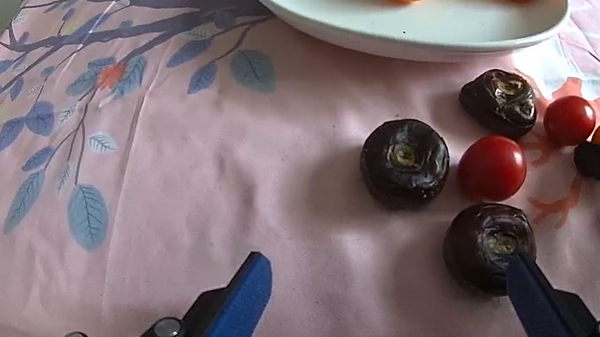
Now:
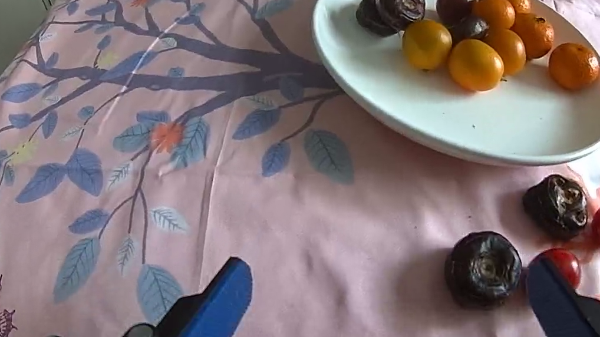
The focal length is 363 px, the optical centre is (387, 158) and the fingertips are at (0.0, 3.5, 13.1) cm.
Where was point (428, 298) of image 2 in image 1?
[343, 195]
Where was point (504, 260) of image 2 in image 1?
[425, 146]
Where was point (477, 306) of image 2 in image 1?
[399, 203]
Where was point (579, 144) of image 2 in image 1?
[520, 35]
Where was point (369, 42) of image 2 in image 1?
out of view
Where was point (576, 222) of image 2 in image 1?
[521, 115]
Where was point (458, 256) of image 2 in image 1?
[371, 145]
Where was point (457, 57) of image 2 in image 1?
out of view
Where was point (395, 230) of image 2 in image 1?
[312, 129]
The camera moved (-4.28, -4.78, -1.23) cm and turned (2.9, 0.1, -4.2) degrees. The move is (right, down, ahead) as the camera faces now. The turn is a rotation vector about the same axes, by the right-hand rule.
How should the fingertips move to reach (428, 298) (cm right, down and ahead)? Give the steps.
Match in image 1: (343, 195)
Lens distortion: small
With the camera's turn undone = (343, 195) rotated by (-2.9, -0.1, 4.2) degrees = (339, 210)
Disparity in x = 339 - 428 = -89 px
Pixels from centre = 339 - 387 = -48 px
Depth = (focal length * move right - pixels from centre * move ahead) / disparity = (363 * (-4.28) - (-48) * (-1.23)) / (-89) = (-1553.64 - 59.04) / (-89) = -1612.68 / (-89) = 18.1 cm
Right of the camera ≈ 2.2 cm
Down from the camera ≈ 7.4 cm
Offset = (right, down, depth) - fingertips = (2.2, 7.4, 18.1) - (0.0, 3.5, 13.1) = (2.2, 3.9, 5.0) cm
Is that point where the fingertips would close? no
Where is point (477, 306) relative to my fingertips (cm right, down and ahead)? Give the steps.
Match in image 1: (399, 203)
Lens distortion: too large to triangulate
Estimated depth ≈ 16.4 cm
Right of the camera ≈ 4.4 cm
Down from the camera ≈ 7.2 cm
Offset = (right, down, depth) - fingertips = (4.4, 7.2, 16.4) - (0.0, 3.5, 13.1) = (4.4, 3.7, 3.3) cm
Is that point where the fingertips would close? no
